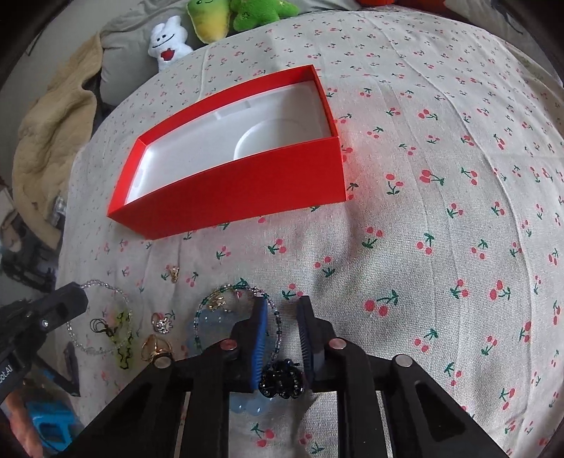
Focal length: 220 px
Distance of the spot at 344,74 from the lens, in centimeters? 18
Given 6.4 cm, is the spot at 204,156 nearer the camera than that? no
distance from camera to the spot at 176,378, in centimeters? 6
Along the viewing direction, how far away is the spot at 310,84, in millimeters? 125
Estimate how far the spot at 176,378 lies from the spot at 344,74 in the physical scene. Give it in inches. 11
